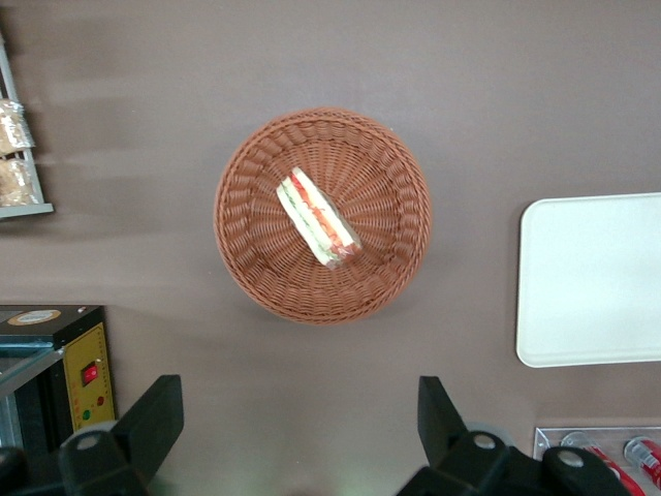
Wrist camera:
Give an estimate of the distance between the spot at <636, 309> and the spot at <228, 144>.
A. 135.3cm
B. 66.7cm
B
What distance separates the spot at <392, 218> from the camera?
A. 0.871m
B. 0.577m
B
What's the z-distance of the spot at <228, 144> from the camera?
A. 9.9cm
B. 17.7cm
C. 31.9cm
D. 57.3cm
D
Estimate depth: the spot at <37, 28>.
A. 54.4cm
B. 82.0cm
A
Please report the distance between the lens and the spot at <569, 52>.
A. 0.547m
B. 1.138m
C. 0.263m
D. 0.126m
A
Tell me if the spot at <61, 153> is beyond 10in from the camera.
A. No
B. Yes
B
